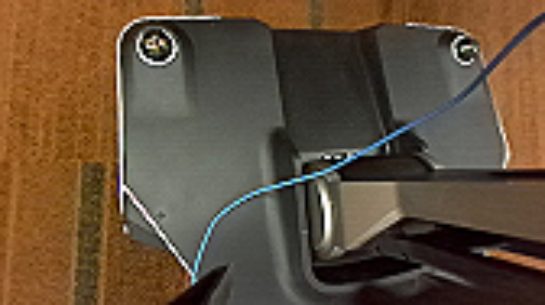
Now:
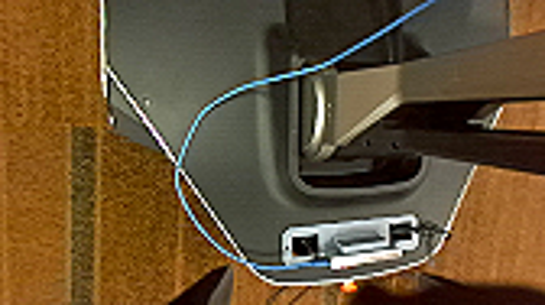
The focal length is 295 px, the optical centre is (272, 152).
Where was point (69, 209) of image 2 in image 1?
[75, 246]
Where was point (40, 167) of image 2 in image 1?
[50, 203]
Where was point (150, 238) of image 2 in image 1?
[157, 275]
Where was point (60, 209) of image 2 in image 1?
[66, 246]
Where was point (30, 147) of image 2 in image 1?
[42, 185]
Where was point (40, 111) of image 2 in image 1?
[54, 150]
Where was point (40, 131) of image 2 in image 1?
[53, 168]
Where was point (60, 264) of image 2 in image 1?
out of view
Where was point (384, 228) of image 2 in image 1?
hidden
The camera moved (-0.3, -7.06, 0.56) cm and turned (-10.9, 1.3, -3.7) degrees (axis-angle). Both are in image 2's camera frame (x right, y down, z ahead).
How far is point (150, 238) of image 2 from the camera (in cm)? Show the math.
Same point in image 1: (157, 275)
Lens distortion: small
Corrected for the turn = (157, 275) rotated by (10.9, -1.3, 3.7) degrees = (150, 207)
Shift in y = 207 - 238 = -31 px
Pixels from centre = 207 - 152 = 55 px
Depth = (focal length × move down - pixels from centre × move ahead) / shift = (295 × (-7.06) - 55 × 0.56) / (-31) = (-2082.7 - 30.8) / (-31) = -2113.5 / (-31) = 68.2 cm
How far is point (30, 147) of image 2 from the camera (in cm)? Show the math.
Same point in image 1: (42, 185)
Lens distortion: small
Corrected for the turn = (42, 185) rotated by (10.9, -1.3, 3.7) degrees = (31, 113)
Shift in y = 113 - 147 = -34 px
Pixels from centre = 113 - 152 = -39 px
Depth = (focal length × move down - pixels from centre × move ahead) / shift = (295 × (-7.06) - (-39) × 0.56) / (-34) = (-2082.7 - (-21.84)) / (-34) = -2060.86 / (-34) = 60.6 cm
